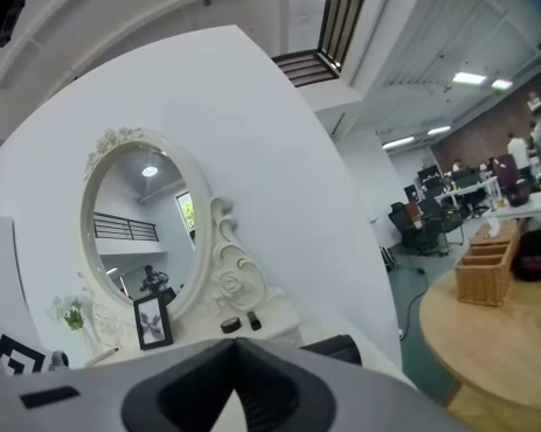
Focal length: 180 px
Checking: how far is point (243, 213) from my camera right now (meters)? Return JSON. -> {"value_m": 0.493}
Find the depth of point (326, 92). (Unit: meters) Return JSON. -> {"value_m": 2.379}
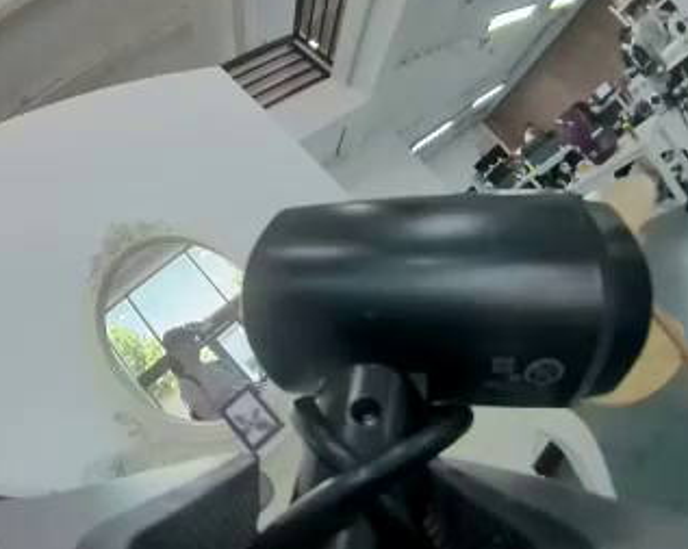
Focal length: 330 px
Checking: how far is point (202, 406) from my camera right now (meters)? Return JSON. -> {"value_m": 0.817}
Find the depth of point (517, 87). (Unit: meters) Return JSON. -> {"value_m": 5.252}
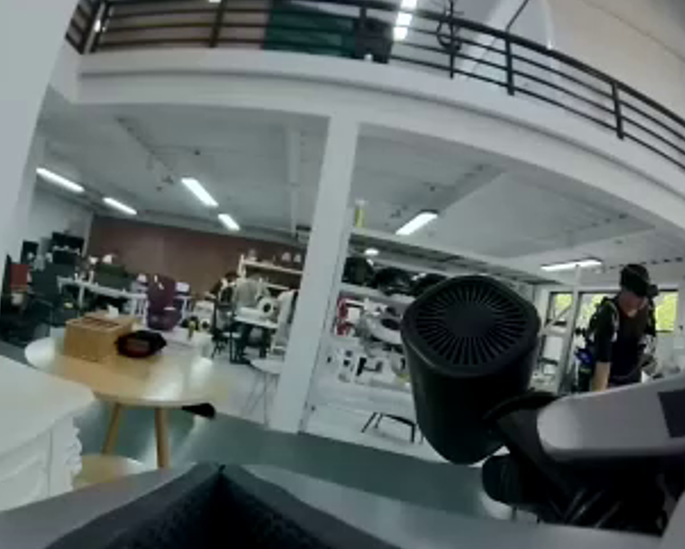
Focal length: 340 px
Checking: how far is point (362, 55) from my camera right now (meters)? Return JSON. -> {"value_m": 3.004}
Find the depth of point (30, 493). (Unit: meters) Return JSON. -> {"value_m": 0.296}
